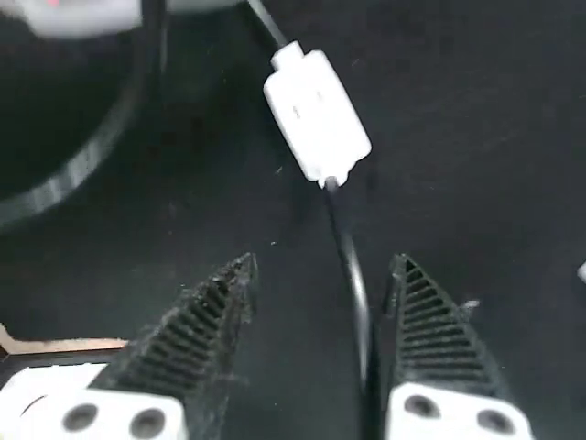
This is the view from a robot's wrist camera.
[request] So how far away from us is the surface at (48, 115) in this picture? Reply in plain English.
[reply] The estimated depth of the surface at (48, 115) from the camera is 183mm.
[request] So how far away from us is the surface at (57, 53) in this picture? Reply in plain English.
[reply] The estimated depth of the surface at (57, 53) from the camera is 178mm.
[request] So how far away from us is the surface at (531, 354) in this picture? Reply in plain English.
[reply] The estimated depth of the surface at (531, 354) from the camera is 246mm.
[request] So how far away from us is the surface at (277, 137) in this picture? Reply in plain English.
[reply] The estimated depth of the surface at (277, 137) from the camera is 197mm.
